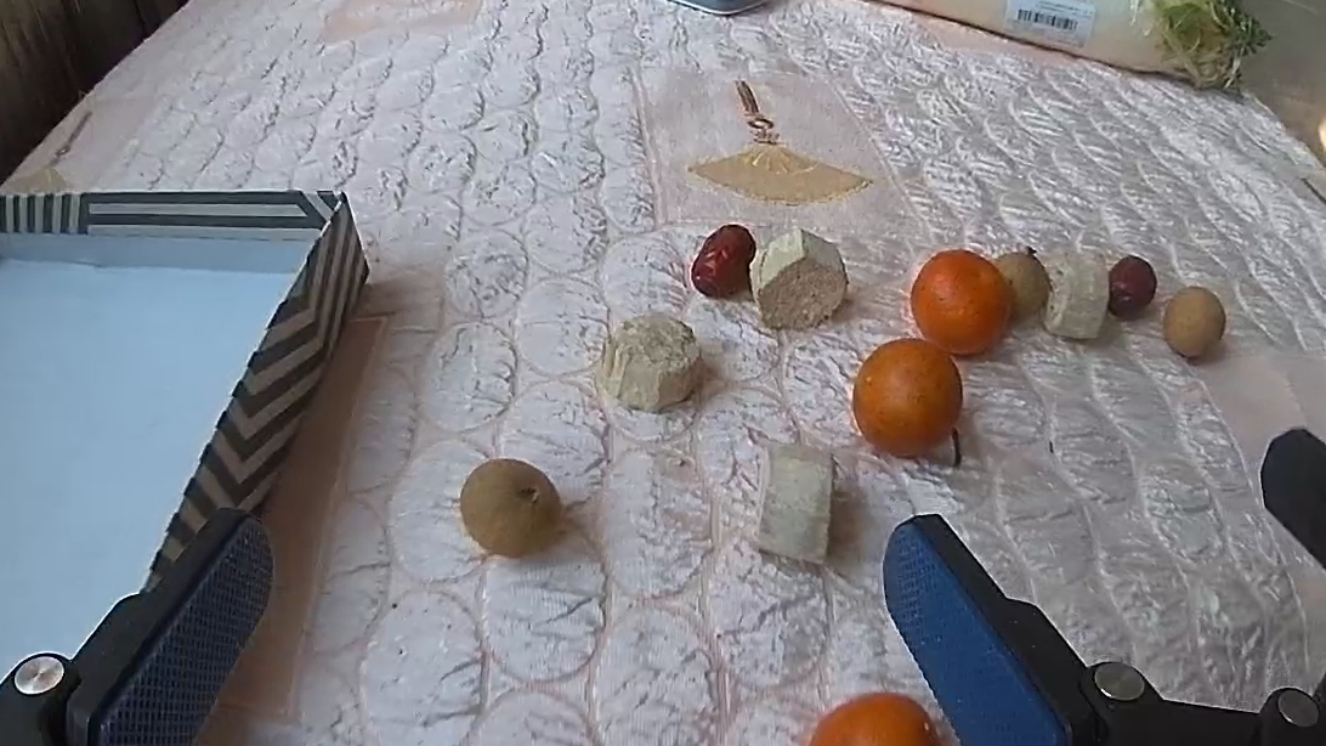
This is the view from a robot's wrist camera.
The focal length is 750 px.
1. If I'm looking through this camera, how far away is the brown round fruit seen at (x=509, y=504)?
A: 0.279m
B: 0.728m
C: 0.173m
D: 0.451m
C
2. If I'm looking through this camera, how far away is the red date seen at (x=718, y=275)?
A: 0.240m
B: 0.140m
A
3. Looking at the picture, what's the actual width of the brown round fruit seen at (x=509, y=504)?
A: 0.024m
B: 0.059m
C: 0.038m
A
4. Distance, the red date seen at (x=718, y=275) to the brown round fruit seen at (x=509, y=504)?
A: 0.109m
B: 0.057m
A
